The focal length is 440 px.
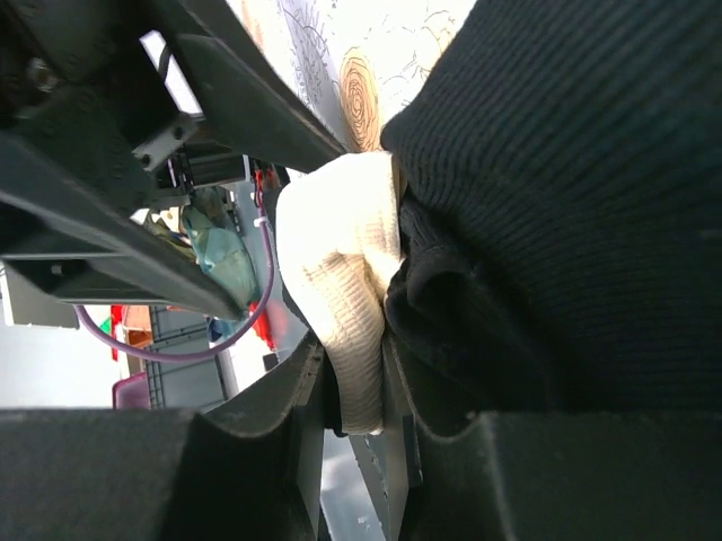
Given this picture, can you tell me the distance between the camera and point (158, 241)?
12.7 centimetres

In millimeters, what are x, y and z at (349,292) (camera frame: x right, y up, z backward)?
(-3, -5, -119)

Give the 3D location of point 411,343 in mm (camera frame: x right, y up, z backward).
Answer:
(12, -17, -111)

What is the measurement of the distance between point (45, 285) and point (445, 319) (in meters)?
0.142

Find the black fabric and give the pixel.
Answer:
(564,168)

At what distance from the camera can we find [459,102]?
83 mm

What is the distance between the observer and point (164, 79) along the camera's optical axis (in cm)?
19.5

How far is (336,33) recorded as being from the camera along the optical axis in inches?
6.45

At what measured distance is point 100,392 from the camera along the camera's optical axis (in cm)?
284.5

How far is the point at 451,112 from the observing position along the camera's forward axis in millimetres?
86

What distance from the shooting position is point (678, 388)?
0.212 ft

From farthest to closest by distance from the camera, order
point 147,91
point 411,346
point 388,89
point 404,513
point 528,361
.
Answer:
point 147,91 > point 388,89 > point 411,346 > point 528,361 > point 404,513

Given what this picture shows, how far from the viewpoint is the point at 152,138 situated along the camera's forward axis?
0.618ft

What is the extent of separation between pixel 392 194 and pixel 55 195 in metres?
0.091

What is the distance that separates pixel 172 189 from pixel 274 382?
12.19 inches

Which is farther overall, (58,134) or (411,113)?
(58,134)

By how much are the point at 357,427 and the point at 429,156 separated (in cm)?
7.7

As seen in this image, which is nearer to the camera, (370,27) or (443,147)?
(443,147)
